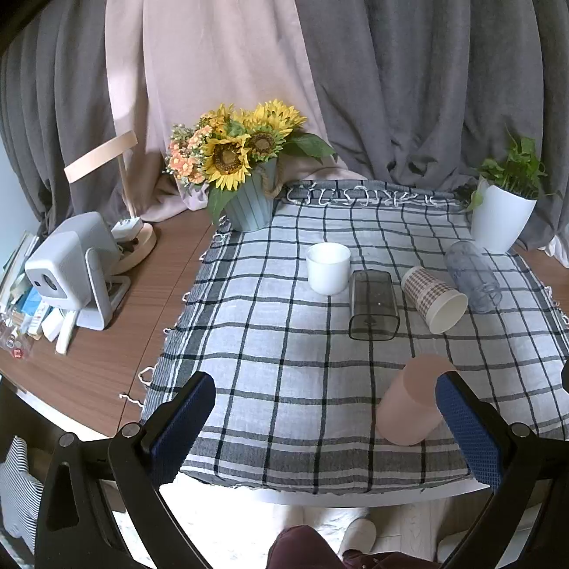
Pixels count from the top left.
Input: Passing an item from the spot of the checked paper cup at pixel [433, 299] to the spot of the white cup at pixel [328, 268], which image direction does it move: left or right?
Output: left
Input: Suppose another picture is butted against this photo's left edge. Is the checked paper cup at pixel [433, 299] nearer that shared border than the opposite edge?
Output: no
